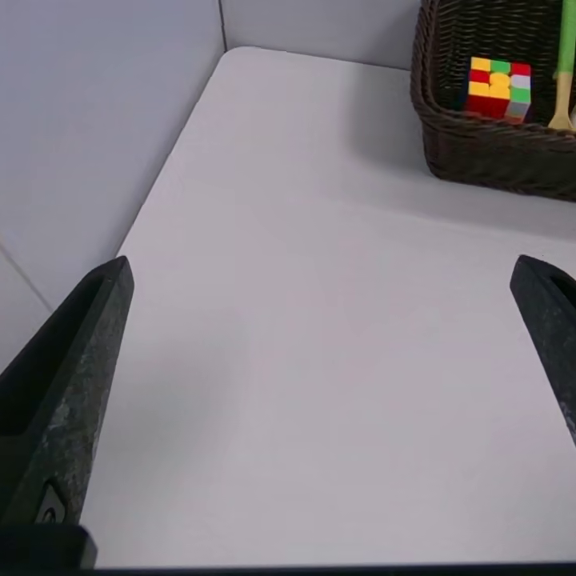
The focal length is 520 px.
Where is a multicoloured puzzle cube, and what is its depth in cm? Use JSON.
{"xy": [498, 98], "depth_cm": 45.9}
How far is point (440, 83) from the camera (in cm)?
51.6
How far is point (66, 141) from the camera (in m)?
0.374
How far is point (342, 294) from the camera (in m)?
0.434
